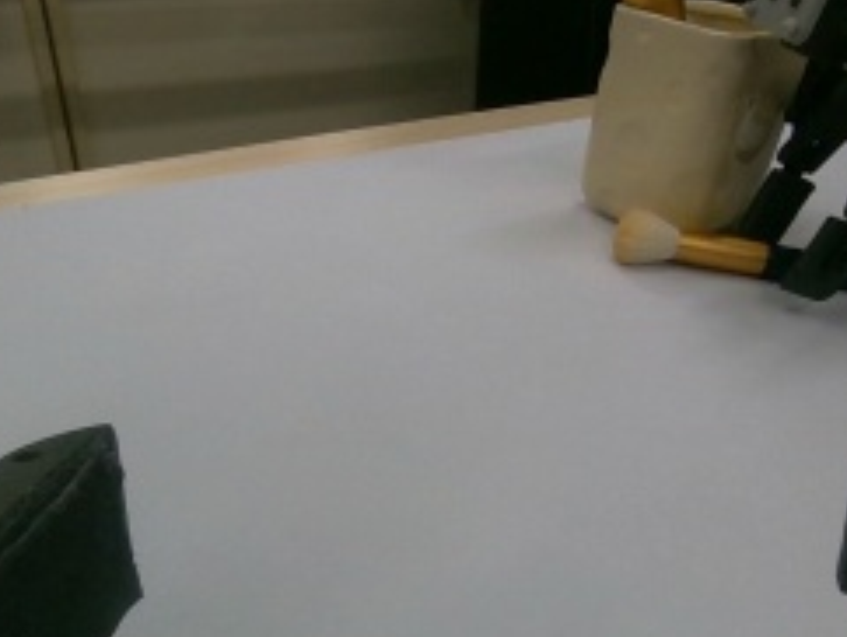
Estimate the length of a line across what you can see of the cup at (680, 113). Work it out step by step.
Real size ~ 9.8 cm
Endpoints: (595, 95), (780, 135)
Size in pixels = sqrt((780 - 595)**2 + (135 - 95)**2) = 189 px
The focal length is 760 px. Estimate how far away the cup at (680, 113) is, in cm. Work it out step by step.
Depth = focal length * real size / size in pixels = 760 * 9.8 / 189 = 39.4 cm
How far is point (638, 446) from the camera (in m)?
0.275
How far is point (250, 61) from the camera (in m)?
1.522
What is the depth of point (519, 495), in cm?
25.1
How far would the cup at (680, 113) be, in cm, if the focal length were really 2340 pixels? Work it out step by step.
Depth = focal length * real size / size in pixels = 2340 * 9.8 / 189 = 121.3 cm
